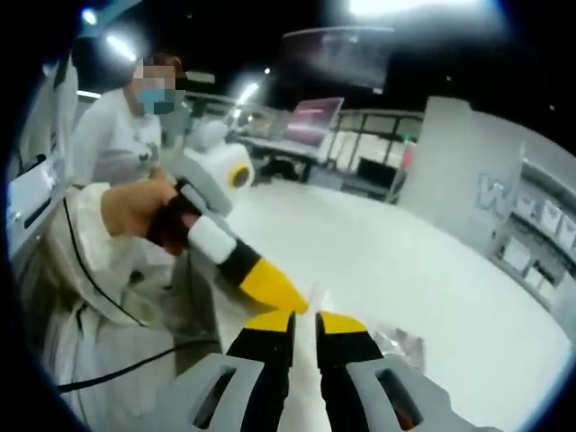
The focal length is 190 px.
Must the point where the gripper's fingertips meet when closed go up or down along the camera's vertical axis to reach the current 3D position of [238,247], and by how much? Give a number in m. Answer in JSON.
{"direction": "up", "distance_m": 0.036}

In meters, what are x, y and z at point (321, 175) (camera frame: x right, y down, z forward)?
(0.292, -0.612, 2.419)

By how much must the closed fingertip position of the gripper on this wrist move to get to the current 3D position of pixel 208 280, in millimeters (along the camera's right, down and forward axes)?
(-98, 0, 34)

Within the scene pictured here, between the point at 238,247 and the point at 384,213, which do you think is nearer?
the point at 238,247

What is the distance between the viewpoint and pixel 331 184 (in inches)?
92.20

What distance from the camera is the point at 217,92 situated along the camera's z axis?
3.720 m

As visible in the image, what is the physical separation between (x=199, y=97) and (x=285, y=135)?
466.8 centimetres

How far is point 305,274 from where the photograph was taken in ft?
0.736

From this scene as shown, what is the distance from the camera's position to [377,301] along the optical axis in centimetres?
20.6

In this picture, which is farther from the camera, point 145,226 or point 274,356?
point 145,226

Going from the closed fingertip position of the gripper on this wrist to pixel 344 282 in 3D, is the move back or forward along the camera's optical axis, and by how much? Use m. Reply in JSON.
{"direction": "forward", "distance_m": 0.103}

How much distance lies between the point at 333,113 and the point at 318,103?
150 millimetres

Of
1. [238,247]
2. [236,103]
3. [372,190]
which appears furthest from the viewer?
[236,103]

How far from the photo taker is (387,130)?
10.895 ft

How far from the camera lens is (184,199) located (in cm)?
13.7

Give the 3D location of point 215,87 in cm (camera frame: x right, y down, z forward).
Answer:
(-213.9, -343.8, 364.3)

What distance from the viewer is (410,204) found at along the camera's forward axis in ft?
8.154

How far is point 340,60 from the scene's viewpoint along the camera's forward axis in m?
0.548

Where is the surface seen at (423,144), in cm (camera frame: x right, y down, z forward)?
(187.7, -117.6, 227.2)

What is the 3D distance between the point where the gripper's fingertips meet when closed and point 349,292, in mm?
103

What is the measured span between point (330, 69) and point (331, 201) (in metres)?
0.550

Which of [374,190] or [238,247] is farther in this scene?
[374,190]

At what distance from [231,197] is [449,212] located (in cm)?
271.6

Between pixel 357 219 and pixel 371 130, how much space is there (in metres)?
4.005

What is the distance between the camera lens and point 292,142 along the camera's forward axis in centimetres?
83.4

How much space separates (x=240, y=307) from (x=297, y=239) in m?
0.168

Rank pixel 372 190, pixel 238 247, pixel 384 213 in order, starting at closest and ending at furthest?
pixel 238 247
pixel 384 213
pixel 372 190
